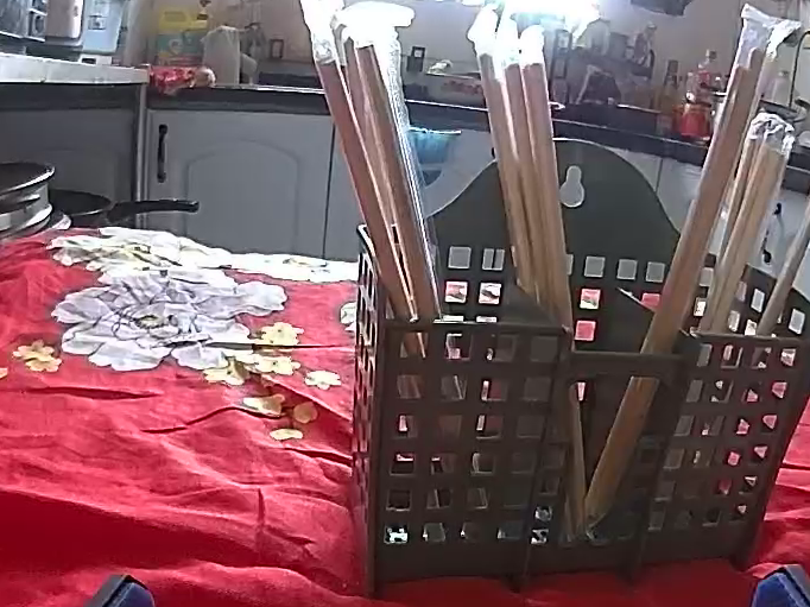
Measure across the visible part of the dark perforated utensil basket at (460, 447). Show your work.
Physical span: about 17.3 cm
Edge pixels: (571, 141), (599, 569)
Apparent span = sqrt((599 - 571)^2 + (569 - 141)^2) = 429 px
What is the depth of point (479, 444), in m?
0.25
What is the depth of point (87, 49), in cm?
111.4
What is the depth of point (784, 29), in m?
0.20
